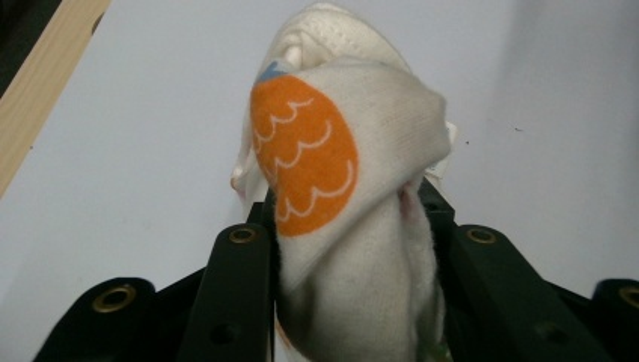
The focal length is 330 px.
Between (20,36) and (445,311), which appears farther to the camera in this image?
(20,36)

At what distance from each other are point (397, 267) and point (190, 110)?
246 millimetres

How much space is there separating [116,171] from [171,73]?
3.71 inches

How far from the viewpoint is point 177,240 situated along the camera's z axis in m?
0.236

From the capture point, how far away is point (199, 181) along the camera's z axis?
247mm

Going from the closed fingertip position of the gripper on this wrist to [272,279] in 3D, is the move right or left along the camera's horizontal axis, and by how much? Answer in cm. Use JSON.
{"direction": "left", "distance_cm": 2.0}

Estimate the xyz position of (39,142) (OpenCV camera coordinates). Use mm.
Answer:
(-242, -34, 281)

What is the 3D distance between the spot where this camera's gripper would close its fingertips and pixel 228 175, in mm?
153

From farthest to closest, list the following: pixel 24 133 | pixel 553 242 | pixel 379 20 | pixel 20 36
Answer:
pixel 20 36 > pixel 24 133 > pixel 379 20 > pixel 553 242

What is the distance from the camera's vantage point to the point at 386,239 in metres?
0.067

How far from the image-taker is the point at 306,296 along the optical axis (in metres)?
0.072

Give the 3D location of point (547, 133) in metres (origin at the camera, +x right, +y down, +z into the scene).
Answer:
(0.153, -0.032, 0.218)

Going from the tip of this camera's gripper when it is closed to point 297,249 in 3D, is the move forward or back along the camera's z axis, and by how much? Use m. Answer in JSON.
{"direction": "back", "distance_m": 0.043}

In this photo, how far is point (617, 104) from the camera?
0.708ft

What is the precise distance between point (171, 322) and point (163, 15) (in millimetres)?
320

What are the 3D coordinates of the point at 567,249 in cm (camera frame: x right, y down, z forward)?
(15.0, 4.1, 19.6)

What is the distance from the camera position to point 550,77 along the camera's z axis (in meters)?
0.228

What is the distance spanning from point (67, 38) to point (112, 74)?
0.096 meters

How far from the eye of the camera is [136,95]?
0.280 metres

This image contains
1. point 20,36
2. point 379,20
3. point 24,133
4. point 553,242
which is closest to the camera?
point 553,242

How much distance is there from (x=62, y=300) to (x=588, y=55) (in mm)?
415

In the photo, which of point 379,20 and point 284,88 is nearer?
point 284,88

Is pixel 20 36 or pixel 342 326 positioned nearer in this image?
pixel 342 326

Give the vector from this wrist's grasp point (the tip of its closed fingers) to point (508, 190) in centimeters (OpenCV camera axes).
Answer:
(11.3, -0.1, 9.7)

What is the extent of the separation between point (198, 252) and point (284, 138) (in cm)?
18.8

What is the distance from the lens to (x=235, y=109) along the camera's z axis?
261 millimetres

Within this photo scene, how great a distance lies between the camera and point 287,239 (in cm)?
7.3
